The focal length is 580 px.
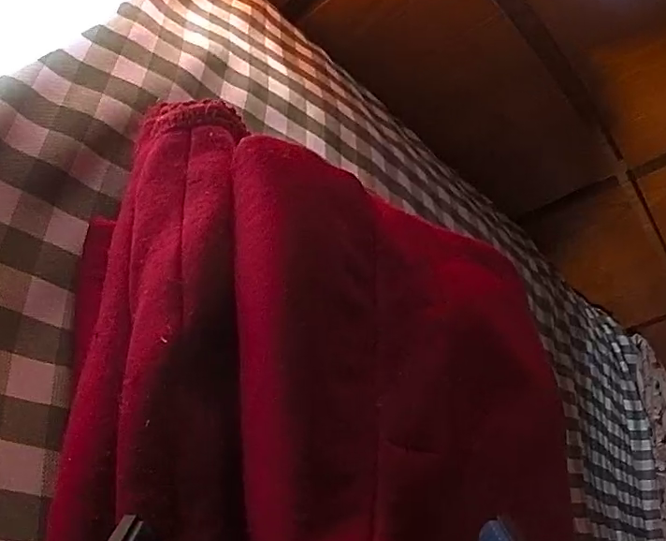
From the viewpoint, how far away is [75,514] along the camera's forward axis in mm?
128

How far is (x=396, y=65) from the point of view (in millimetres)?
539

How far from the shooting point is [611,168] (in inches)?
24.87

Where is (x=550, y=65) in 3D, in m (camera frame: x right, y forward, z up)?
(0.219, 0.530, 0.215)

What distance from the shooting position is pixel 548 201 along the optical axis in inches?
26.91

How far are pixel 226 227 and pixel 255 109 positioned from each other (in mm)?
164

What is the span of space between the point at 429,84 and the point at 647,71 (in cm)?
23.7

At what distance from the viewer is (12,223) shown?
0.177 meters

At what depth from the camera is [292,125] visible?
1.137ft

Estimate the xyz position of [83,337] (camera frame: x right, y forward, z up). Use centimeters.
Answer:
(-8.2, 17.6, -2.0)

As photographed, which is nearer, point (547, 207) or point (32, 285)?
point (32, 285)

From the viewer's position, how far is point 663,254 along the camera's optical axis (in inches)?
29.83

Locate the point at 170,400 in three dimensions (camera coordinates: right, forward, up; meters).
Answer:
(-0.044, 0.148, -0.034)

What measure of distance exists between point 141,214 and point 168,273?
0.098 ft

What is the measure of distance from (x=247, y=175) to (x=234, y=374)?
0.232ft

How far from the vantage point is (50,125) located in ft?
0.690

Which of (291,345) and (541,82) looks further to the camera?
(541,82)

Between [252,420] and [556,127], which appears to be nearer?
[252,420]

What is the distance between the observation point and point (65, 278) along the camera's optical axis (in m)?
0.185

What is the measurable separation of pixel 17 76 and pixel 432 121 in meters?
0.454

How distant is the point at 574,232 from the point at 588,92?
0.233m
